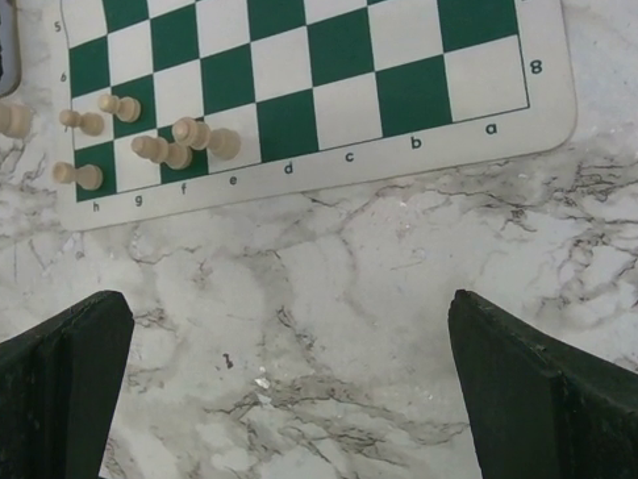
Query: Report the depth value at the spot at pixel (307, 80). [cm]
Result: Somewhere near 32.3 cm.
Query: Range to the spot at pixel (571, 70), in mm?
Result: The spot at pixel (571, 70) sits about 268 mm away.
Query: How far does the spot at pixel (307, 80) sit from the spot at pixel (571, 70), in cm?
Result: That's roughly 13.7 cm.
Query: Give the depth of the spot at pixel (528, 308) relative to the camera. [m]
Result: Around 0.273 m.
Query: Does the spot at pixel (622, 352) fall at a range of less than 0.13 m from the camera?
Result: no
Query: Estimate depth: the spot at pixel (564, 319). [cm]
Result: The camera is 26.7 cm from the spot at pixel (564, 319).
